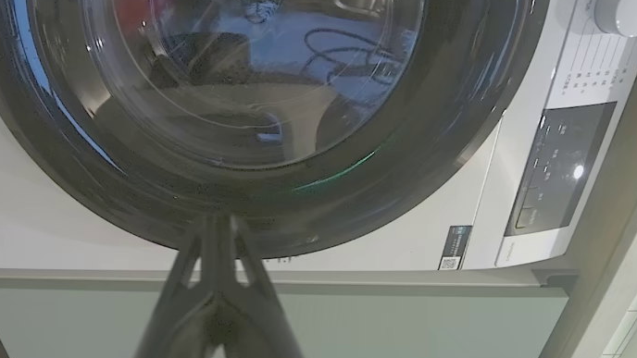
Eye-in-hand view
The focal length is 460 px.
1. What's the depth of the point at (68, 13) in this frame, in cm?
37.5
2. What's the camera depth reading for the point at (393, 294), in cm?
58.5
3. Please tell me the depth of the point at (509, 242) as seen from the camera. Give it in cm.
56.6
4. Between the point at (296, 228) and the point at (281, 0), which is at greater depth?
point at (296, 228)
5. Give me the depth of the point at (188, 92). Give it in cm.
44.4
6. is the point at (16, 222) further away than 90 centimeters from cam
Nope.
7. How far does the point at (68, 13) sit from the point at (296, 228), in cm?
30.2
